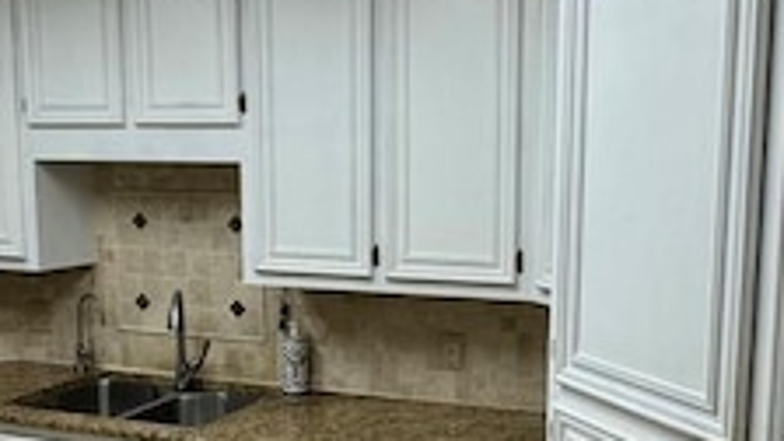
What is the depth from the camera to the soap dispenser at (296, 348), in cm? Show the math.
Edge pixels: (291, 301), (295, 397)
True span across the line of sight ≈ 32.9 cm
Span in the image = √((295 − 291)² + (397 − 301)²) = 96 px
Focal length ≈ 890 px
Depth = focal length × true span ÷ span in the image = 890 × 32.9 ÷ 96 = 305.0 cm
